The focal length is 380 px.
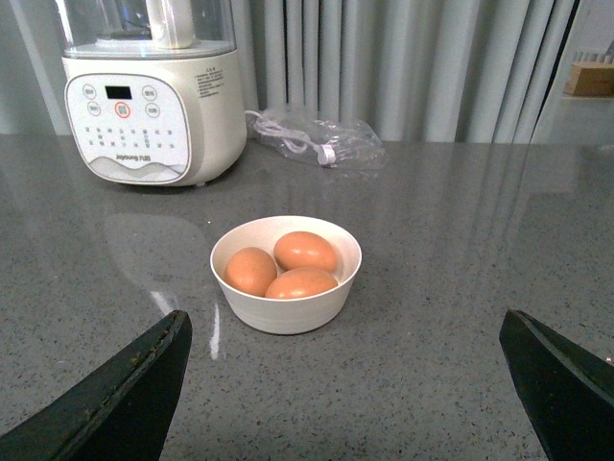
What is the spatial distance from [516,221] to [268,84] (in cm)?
46.1

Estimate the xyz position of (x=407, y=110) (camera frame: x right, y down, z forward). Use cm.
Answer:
(18.2, -22.8, 69.8)

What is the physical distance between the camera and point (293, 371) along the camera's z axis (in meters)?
0.262

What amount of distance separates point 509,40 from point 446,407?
2.013 feet

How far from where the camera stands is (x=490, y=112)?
0.684 metres

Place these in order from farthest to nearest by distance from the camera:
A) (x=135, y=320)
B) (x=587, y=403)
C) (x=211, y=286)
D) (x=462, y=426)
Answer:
1. (x=211, y=286)
2. (x=135, y=320)
3. (x=462, y=426)
4. (x=587, y=403)

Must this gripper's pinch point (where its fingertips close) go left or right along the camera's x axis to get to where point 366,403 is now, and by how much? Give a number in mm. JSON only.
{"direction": "right", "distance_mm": 29}

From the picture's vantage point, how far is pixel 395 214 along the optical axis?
459mm

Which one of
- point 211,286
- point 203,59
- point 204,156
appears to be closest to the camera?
point 211,286

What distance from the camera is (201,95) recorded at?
452mm

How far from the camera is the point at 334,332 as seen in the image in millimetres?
292

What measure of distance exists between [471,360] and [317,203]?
274 millimetres

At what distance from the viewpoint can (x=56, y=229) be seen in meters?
0.431

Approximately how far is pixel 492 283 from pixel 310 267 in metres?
0.172

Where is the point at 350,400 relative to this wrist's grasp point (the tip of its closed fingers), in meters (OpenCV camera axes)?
(0.019, 0.082, 0.141)

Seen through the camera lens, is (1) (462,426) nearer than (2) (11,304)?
Yes

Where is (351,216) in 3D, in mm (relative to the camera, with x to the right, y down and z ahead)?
(52, -22, 455)

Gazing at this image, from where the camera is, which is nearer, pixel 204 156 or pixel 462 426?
pixel 462 426

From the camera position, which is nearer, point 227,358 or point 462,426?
point 462,426

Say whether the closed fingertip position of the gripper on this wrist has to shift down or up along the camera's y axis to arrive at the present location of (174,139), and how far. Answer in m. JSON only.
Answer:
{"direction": "up", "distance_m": 0.135}

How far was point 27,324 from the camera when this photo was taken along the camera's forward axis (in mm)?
300

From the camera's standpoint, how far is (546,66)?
0.626 metres

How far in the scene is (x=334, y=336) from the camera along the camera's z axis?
289 millimetres

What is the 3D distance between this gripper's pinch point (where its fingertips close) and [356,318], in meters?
0.213

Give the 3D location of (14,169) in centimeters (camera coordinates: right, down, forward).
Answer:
(-46.1, -10.3, 59.5)

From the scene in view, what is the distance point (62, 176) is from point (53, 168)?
4.8 cm

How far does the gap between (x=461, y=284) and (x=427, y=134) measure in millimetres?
452
